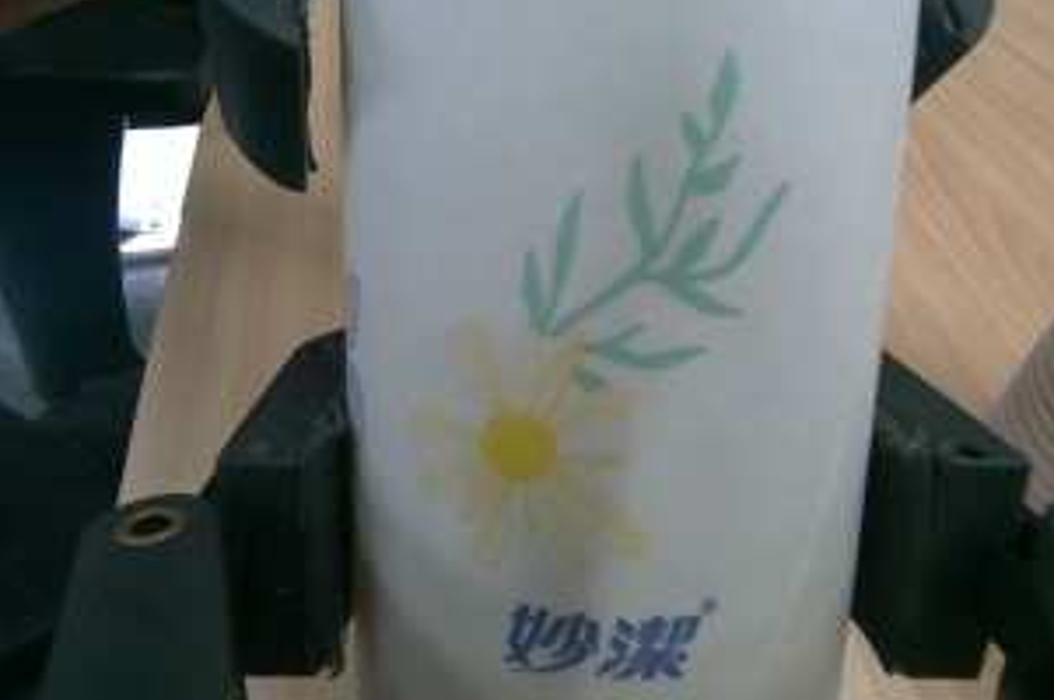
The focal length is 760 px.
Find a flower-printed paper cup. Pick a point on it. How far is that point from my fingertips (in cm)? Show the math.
Where the fingertips would meet: at (573, 379), depth ≈ 11.2 cm
Flower-printed paper cup: at (625, 117), depth ≈ 5.6 cm
Forward = object depth − fingertip depth = 5.6 − 11.2 = -5.6 cm
Right of the fingertips ≈ -0.1 cm
Down from the fingertips ≈ -2.3 cm
Distance = √(forward² + right² + down²) = √((-5.6)² + (-0.1)² + (-2.3)²) = 6.1 cm
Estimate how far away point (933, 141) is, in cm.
35.1
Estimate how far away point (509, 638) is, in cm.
6.8
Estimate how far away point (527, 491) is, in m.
0.064
